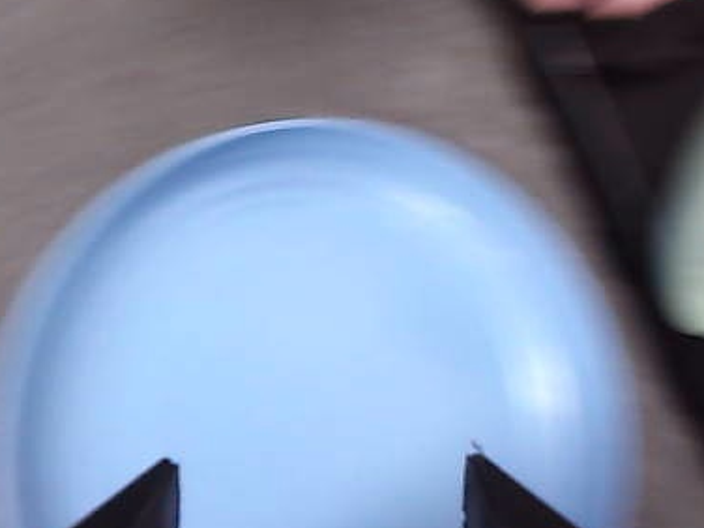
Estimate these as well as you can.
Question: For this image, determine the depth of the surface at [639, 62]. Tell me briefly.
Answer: Its depth is about 34.2 cm.

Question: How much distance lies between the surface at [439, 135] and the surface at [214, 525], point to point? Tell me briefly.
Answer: Roughly 16.6 cm.

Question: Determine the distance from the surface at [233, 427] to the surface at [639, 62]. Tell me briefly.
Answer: Approximately 21.4 cm.

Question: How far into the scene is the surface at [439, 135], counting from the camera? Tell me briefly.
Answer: Its depth is about 32.8 cm.

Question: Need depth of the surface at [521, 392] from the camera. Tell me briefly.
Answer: The depth is 30.3 cm.

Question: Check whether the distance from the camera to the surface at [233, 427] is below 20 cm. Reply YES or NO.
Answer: NO

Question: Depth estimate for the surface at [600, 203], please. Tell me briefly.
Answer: Approximately 34.2 cm.

